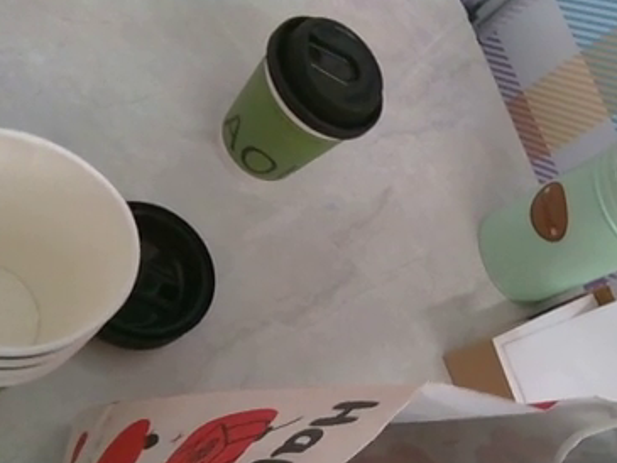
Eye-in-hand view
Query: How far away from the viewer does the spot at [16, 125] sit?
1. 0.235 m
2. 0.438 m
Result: 2
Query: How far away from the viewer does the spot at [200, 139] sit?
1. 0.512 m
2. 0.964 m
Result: 1
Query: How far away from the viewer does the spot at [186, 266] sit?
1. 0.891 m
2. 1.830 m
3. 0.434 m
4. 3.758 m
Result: 3
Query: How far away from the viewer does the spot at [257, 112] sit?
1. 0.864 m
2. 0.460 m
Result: 2
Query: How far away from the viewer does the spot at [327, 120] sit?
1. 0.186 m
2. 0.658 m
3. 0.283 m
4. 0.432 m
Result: 4
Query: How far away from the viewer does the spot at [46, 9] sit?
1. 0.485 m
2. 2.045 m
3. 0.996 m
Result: 1
